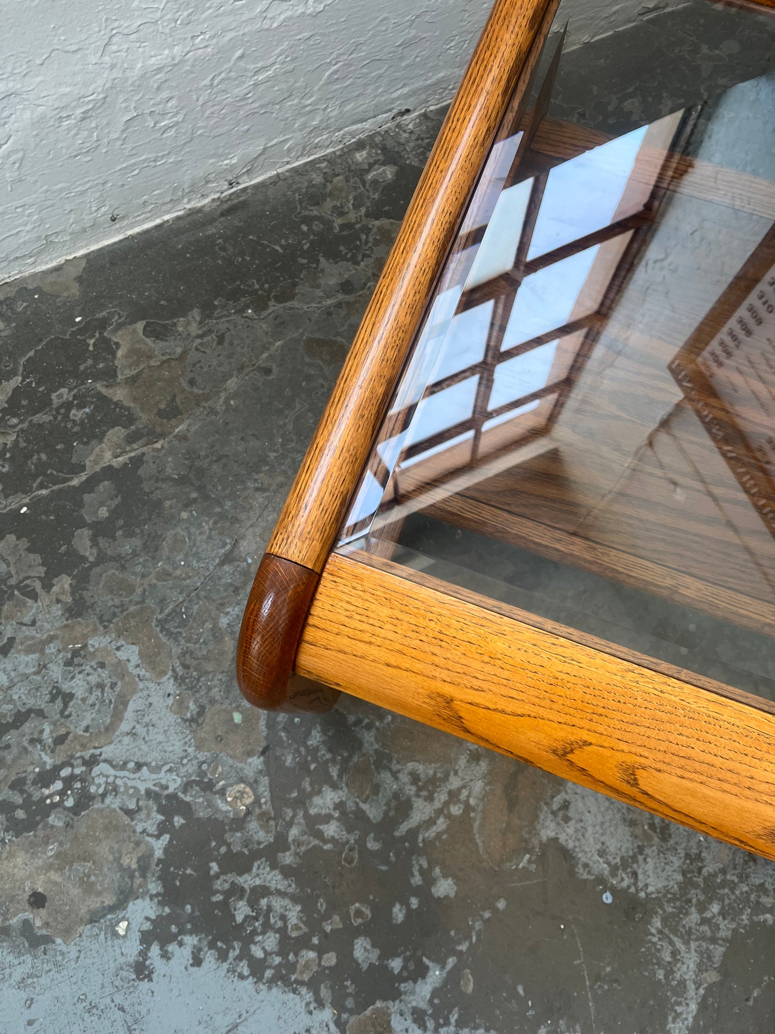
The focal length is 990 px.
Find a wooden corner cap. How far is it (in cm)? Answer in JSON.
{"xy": [278, 640], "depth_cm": 51.6}
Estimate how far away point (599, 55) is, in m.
0.673
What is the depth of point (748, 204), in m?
0.666
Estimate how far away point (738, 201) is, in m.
0.666
